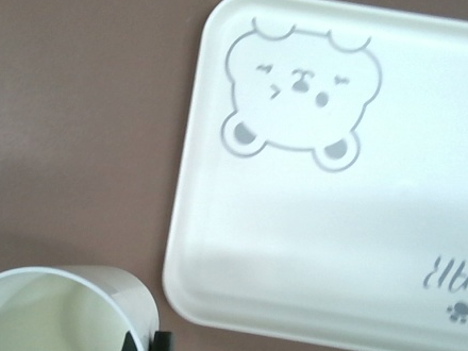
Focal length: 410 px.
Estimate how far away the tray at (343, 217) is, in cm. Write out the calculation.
Actual size: about 22.4 cm
Edge pixels: (333, 345), (386, 10)
Size in pixels = sqrt((386 - 333)^2 + (345 - 10)^2) = 339 px
Distance = focal length * actual size / size in pixels = 410 * 22.4 / 339 = 27.1 cm
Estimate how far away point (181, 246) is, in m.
0.285
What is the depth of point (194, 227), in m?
0.284
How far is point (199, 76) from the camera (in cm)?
27.1
